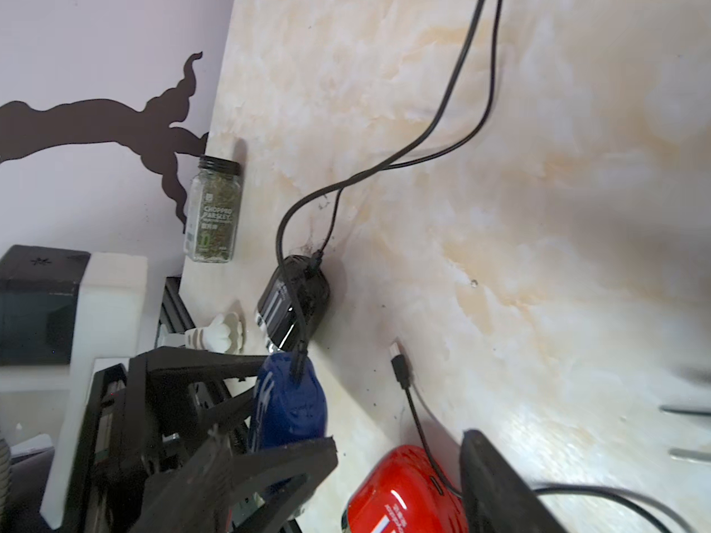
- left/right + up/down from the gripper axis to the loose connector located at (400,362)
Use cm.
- 3 cm right; 7 cm down
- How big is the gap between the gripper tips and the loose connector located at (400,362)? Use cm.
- 13 cm
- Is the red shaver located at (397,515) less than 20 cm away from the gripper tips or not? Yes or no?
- yes
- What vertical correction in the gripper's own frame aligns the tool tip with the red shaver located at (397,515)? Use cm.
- 11 cm down
